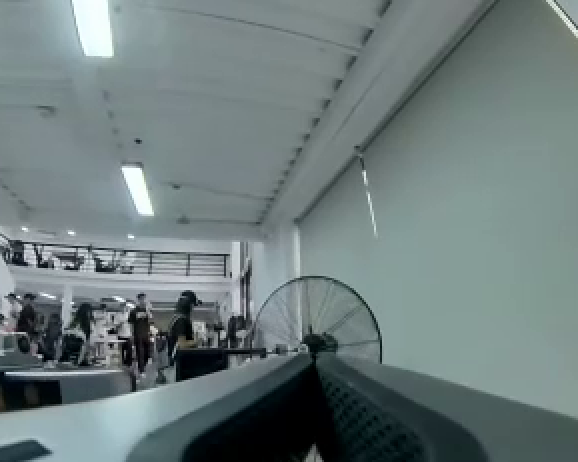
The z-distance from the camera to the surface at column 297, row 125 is 93 in.
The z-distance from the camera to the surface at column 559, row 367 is 31 in.
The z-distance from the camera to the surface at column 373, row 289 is 78 in.
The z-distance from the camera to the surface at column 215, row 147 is 101 in.
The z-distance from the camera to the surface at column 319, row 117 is 90 in.
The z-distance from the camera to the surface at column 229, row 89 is 78 in.
